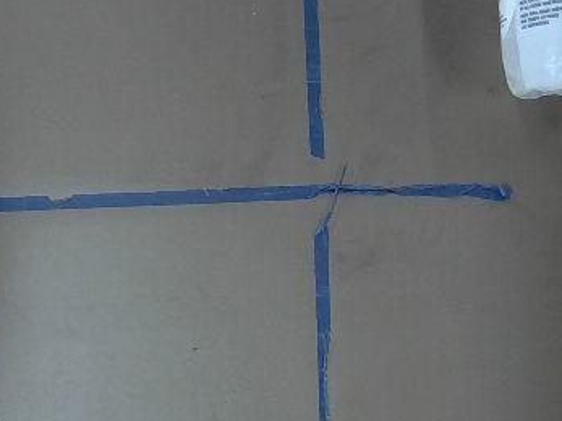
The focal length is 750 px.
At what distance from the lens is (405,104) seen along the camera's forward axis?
529 mm

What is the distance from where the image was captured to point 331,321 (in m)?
0.53

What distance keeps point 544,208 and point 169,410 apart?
30.5 cm

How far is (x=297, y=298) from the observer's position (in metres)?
0.53

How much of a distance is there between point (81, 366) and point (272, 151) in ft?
0.67

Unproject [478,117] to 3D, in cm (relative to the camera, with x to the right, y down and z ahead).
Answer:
(13.9, -6.6, 52.8)

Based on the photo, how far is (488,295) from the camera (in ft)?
1.74

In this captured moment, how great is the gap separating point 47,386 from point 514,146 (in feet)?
1.22

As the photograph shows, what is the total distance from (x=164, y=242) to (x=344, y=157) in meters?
0.14

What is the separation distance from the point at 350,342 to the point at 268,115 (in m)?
0.17

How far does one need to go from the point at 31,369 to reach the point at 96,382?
0.153 feet

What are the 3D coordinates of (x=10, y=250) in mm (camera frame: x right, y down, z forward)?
(-190, 28, 538)

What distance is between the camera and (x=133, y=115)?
0.53 m

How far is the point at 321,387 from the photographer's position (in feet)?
1.75

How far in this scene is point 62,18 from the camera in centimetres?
53.3

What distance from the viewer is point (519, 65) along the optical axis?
47.5 centimetres

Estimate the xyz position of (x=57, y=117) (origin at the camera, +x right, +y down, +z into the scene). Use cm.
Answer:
(-15.5, -6.4, 53.5)

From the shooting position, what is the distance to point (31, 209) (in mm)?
537
